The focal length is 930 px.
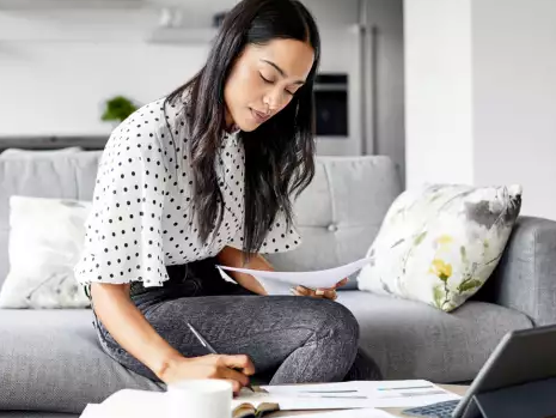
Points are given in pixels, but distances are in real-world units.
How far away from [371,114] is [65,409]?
466 cm

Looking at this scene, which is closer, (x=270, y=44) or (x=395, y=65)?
(x=270, y=44)

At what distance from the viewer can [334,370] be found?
1.76 m

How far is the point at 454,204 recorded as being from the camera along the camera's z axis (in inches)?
100

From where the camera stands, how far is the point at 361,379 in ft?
6.08

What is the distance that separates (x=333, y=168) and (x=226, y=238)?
1058 mm

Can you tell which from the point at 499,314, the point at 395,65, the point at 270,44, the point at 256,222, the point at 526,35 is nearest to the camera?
the point at 270,44

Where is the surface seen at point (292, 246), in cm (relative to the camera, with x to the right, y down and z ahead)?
(3, 9, 216)

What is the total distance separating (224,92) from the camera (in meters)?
1.76

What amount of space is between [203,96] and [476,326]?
1.01m

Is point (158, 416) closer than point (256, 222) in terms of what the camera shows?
Yes

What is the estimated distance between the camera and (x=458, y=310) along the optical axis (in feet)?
7.90

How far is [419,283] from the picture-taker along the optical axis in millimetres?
2471

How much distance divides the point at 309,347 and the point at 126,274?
0.38 metres

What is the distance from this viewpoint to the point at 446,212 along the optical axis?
254cm

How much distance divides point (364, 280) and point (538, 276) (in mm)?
546

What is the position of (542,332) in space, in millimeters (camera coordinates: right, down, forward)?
(345, 161, 1215)

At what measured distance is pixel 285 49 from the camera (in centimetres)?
168

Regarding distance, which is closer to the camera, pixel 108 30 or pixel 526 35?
pixel 526 35

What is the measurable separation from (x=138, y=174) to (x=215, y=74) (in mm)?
237

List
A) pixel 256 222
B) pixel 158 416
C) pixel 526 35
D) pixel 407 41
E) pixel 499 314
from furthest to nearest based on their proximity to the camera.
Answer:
pixel 407 41, pixel 526 35, pixel 499 314, pixel 256 222, pixel 158 416

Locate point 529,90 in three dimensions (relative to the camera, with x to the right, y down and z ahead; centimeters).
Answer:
(117, -55, 434)

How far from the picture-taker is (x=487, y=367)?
120 cm
